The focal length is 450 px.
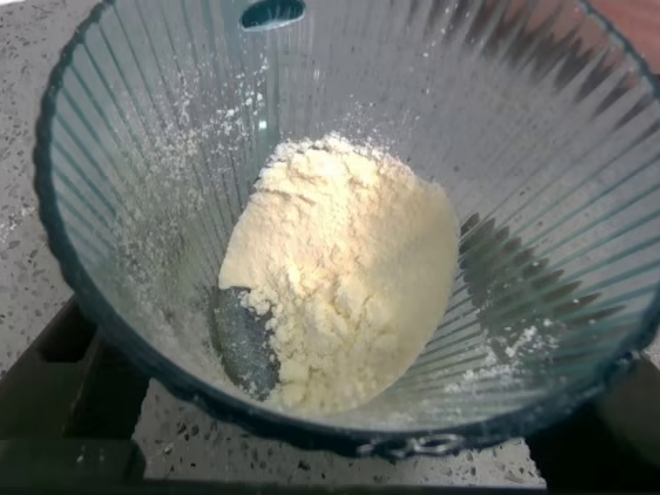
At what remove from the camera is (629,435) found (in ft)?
0.232

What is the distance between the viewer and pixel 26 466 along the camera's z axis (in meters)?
0.055

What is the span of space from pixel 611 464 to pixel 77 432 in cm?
8.1

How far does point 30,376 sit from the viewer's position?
0.067 meters

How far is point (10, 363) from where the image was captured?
0.446 ft

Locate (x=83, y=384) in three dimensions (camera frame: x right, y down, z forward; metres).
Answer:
(-0.040, 0.022, 0.068)

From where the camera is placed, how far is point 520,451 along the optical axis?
14.8 centimetres

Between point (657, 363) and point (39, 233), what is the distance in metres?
0.227

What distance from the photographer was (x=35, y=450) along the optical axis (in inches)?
2.25

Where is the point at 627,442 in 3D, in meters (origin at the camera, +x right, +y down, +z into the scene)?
(0.043, 0.029, 0.070)

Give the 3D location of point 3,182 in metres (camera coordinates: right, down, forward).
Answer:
(-0.130, -0.026, 0.162)

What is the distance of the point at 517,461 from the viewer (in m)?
0.146

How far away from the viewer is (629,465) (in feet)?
0.229

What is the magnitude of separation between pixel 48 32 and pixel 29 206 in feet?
0.314

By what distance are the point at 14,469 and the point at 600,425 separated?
85 millimetres

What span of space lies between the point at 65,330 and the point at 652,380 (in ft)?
0.332

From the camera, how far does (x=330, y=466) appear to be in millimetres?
138
